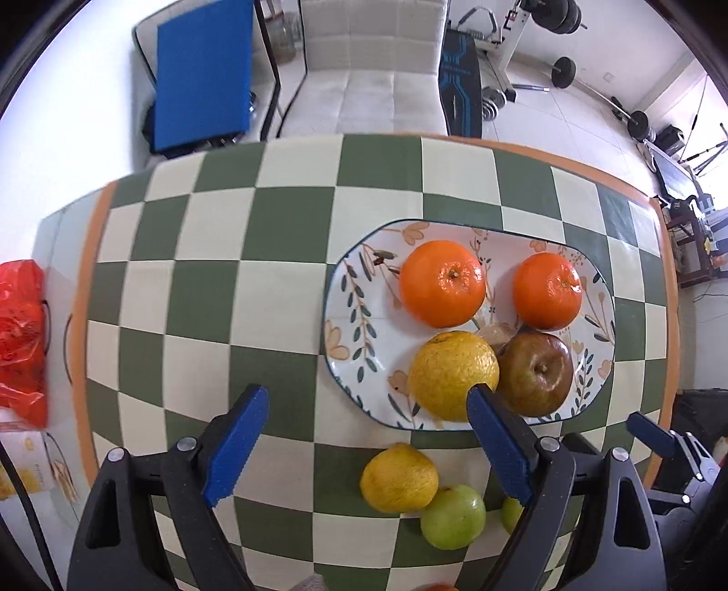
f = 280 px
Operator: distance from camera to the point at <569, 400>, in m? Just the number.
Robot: 0.196
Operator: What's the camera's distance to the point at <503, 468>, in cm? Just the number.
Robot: 7.6
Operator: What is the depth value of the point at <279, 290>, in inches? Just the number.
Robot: 9.0
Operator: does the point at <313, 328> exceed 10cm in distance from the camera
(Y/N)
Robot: Y
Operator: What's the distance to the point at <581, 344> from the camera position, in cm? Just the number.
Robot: 21.2
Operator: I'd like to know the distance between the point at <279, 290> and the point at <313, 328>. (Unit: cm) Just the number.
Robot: 4.4
